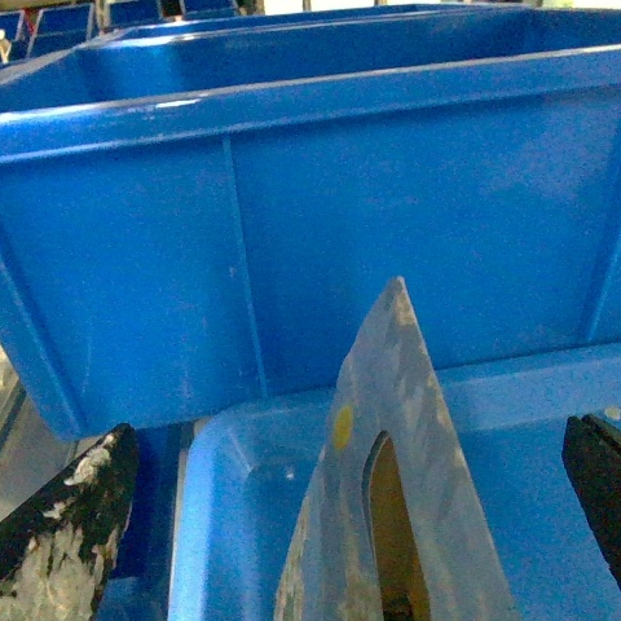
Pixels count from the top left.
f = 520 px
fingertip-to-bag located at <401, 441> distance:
0.02 m
